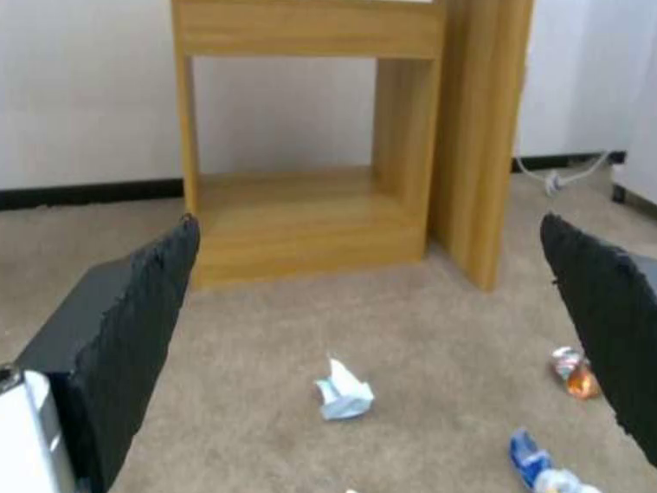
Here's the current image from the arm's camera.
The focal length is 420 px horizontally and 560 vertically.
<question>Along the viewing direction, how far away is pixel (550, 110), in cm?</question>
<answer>160.9</answer>
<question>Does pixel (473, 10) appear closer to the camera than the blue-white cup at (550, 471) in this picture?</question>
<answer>No</answer>
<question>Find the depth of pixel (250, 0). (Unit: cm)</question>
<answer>82.2</answer>
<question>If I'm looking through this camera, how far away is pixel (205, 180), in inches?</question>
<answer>47.7</answer>
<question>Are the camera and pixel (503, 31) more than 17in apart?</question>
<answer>Yes</answer>
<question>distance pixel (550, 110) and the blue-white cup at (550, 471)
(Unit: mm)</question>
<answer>1365</answer>
